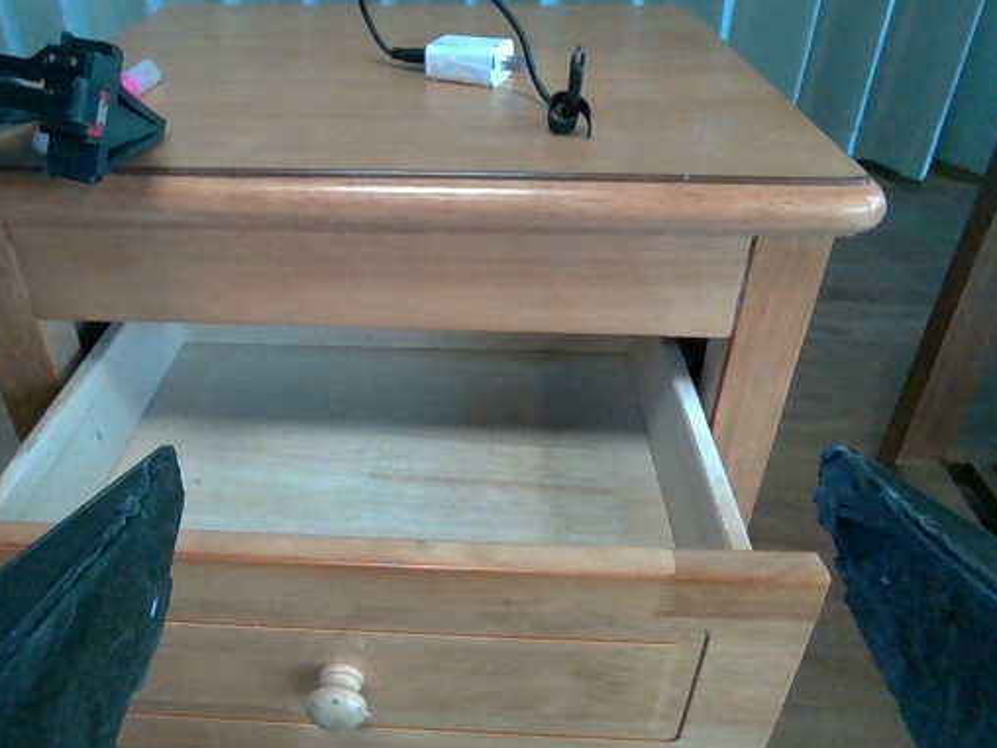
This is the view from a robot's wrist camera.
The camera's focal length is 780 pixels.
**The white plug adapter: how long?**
5 cm

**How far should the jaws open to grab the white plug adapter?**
3 cm

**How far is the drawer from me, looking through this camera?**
29 cm

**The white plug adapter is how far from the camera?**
47 cm

